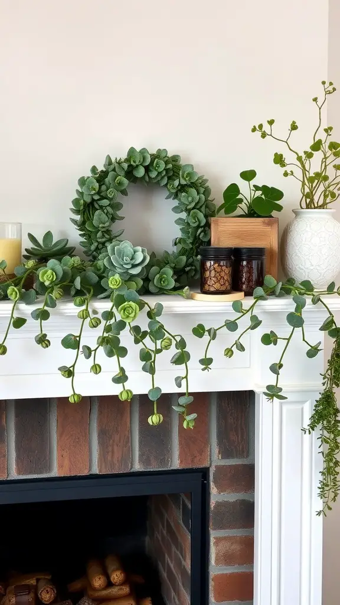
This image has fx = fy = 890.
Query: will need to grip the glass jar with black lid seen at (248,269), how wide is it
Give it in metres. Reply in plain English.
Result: Around 0.07 m across.
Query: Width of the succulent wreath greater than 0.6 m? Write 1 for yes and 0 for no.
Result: 0
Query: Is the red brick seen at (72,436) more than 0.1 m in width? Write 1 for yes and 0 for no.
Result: 0
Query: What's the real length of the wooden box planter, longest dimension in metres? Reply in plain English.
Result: 0.16 m end to end.
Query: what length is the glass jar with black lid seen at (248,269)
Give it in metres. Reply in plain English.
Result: Probably 0.10 m.
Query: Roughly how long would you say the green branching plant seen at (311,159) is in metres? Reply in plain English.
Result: around 0.29 m
